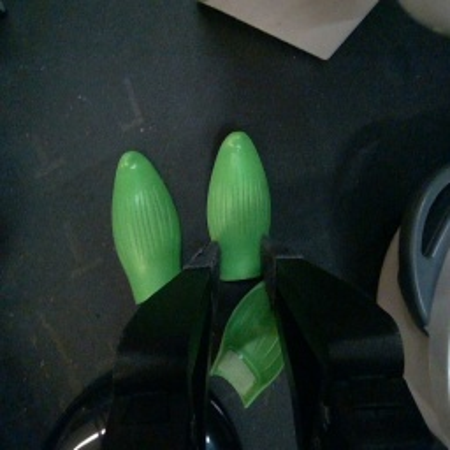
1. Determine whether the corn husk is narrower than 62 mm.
Yes.
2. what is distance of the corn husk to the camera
131 mm.
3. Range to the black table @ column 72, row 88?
138 mm.
